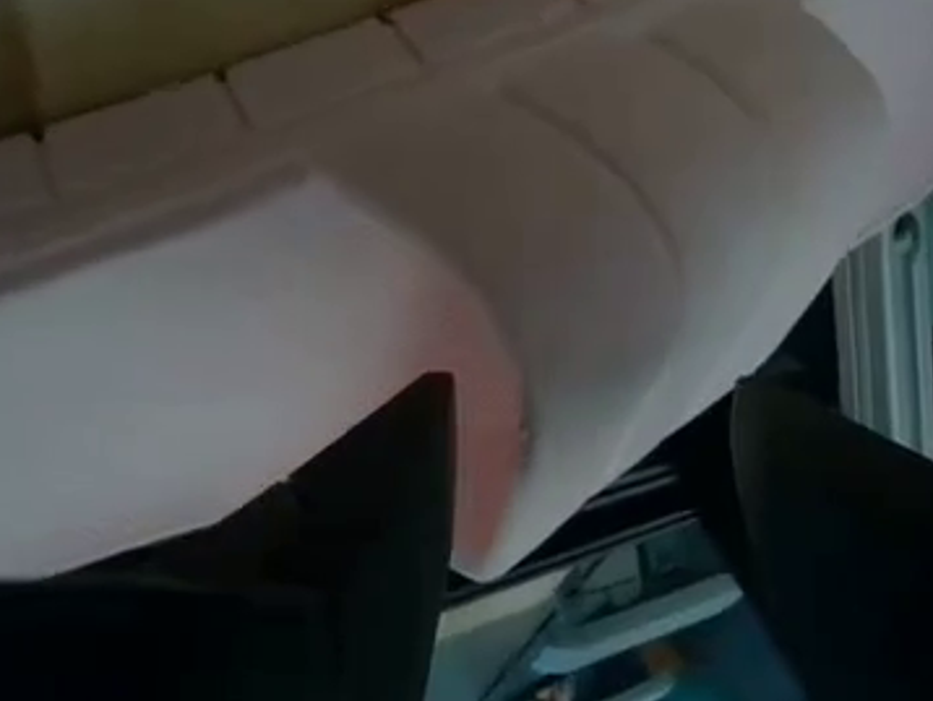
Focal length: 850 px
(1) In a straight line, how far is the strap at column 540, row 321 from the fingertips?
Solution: roughly 1.8 cm
